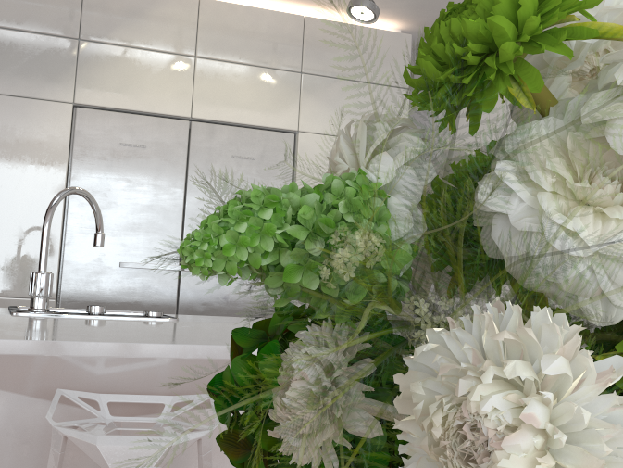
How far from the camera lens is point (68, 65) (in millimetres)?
3817

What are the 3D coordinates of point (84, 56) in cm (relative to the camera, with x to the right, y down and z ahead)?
(-108, -84, 385)

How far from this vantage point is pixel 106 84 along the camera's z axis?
388 centimetres

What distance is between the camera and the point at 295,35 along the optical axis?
4242mm

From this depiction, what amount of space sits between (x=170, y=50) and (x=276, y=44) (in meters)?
0.56

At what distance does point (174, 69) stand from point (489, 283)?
3.88 metres

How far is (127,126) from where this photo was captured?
3919 mm

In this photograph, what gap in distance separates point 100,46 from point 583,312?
3858 millimetres

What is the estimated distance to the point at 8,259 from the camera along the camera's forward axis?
145 inches

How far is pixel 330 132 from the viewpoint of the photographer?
4290 mm

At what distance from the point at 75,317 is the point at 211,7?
7.14 ft

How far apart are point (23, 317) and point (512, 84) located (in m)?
2.22

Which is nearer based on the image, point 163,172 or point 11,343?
point 11,343

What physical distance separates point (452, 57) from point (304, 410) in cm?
14

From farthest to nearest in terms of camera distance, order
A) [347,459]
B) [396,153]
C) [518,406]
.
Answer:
[396,153], [347,459], [518,406]

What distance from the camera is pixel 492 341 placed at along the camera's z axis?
252 millimetres

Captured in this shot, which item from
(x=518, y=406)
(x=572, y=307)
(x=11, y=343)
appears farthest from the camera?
(x=11, y=343)

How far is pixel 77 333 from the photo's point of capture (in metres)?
2.08

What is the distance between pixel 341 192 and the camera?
1.02 feet

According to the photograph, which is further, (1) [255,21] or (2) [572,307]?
(1) [255,21]

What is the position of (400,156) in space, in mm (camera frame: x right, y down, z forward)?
(35, -31, 327)

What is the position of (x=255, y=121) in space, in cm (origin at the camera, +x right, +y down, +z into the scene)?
(-28, -57, 414)
